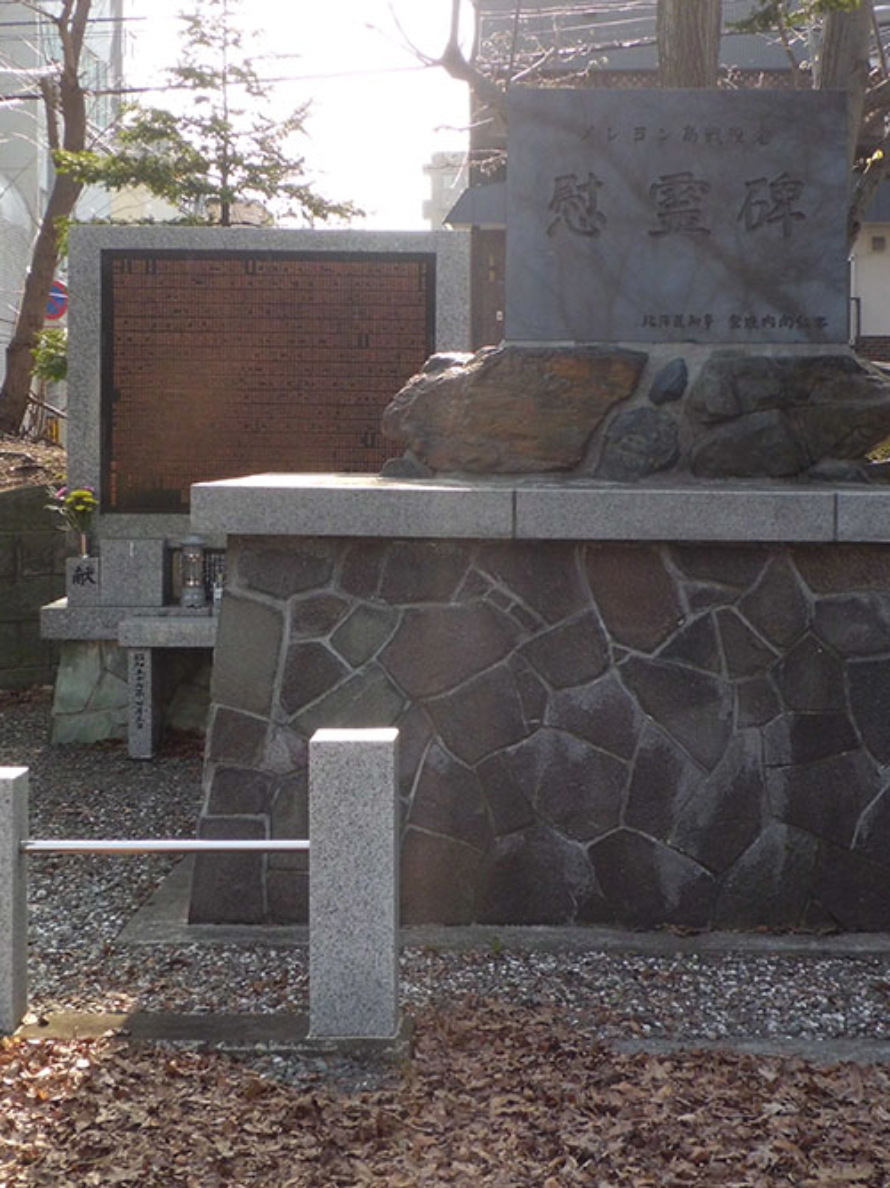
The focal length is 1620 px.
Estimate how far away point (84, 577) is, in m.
10.062
